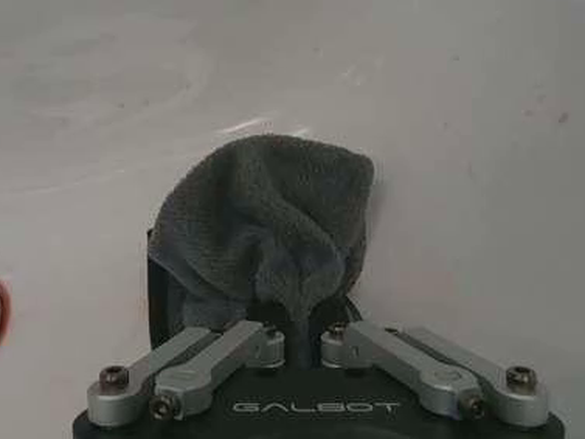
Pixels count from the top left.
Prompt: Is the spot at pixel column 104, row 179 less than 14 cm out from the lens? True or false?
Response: false

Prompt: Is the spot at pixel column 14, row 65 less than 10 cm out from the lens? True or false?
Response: false

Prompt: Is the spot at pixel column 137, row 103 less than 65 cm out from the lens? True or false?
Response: true

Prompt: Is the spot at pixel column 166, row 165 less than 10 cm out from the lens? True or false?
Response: false

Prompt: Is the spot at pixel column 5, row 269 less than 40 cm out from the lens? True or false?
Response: true

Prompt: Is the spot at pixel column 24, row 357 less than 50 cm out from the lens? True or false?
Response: true

